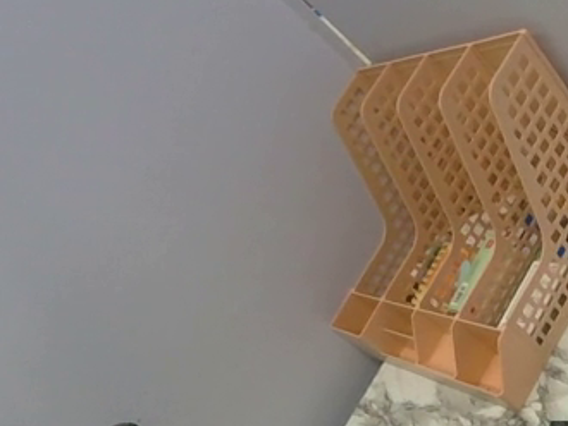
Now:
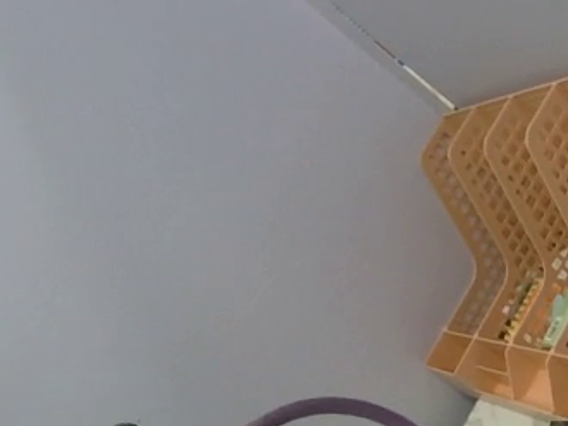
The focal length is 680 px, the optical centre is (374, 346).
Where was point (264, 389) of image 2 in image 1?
[162, 346]
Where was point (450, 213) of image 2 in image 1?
[361, 172]
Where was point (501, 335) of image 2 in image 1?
[408, 299]
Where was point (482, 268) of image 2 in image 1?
[392, 230]
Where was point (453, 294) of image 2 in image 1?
[362, 255]
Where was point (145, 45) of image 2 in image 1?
out of view
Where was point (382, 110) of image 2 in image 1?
[295, 60]
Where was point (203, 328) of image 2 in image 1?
[97, 282]
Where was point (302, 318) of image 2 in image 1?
[204, 274]
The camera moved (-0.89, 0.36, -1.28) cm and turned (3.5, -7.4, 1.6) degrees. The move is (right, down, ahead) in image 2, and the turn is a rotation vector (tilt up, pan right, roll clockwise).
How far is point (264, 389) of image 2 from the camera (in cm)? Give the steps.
Match in image 1: (162, 346)
Lens distortion: small
With the camera's turn undone = (162, 346) rotated by (-3.5, 7.4, -1.6) degrees = (255, 392)
Parallax in x = 255 - 264 = -9 px, too small to triangulate
Depth ≈ 92.2 cm
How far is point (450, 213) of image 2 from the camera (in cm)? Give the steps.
Match in image 1: (361, 172)
Lens distortion: small
With the camera's turn undone = (361, 172) rotated by (-3.5, 7.4, -1.6) degrees = (444, 214)
Parallax in x = 444 - 450 = -6 px, too small to triangulate
Depth ≈ 100.6 cm
